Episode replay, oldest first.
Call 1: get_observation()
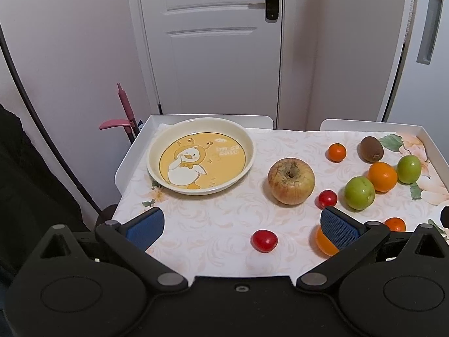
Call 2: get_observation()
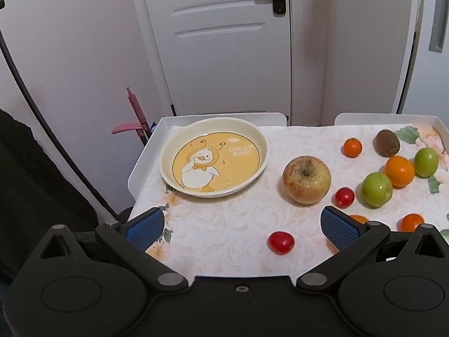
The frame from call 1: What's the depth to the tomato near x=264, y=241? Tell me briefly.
About 0.31 m from the camera.

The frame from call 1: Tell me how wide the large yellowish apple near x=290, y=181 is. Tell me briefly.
0.07 m wide.

